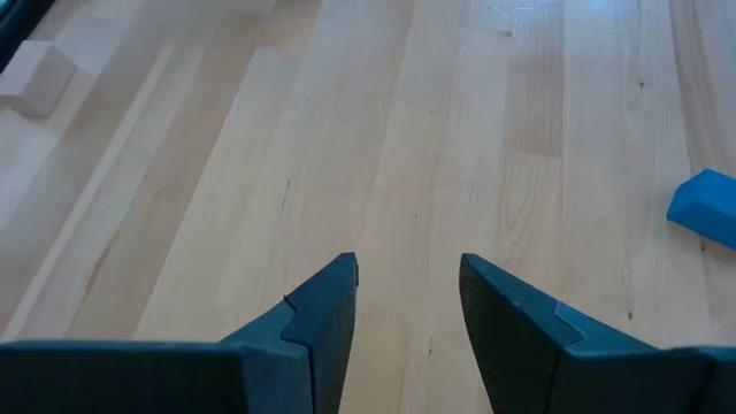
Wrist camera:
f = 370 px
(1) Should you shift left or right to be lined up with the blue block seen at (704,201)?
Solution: right
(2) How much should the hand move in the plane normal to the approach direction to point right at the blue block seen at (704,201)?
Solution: The alignment correction needed for the blue block seen at (704,201) in the gripper's frame is 21.1 cm to the right and 2.2 cm down.
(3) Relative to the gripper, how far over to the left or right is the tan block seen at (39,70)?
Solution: For the tan block seen at (39,70): 30.5 cm to the left.
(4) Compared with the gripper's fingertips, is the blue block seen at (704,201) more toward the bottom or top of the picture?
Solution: The blue block seen at (704,201) is nearer the top of the picture than the gripper's fingertips.
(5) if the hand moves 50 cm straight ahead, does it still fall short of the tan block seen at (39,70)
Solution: no
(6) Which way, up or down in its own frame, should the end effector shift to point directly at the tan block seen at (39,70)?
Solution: To aim directly at the tan block seen at (39,70), the end effector must shift, in its own frame, up.
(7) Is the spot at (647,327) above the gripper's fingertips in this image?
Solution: No.
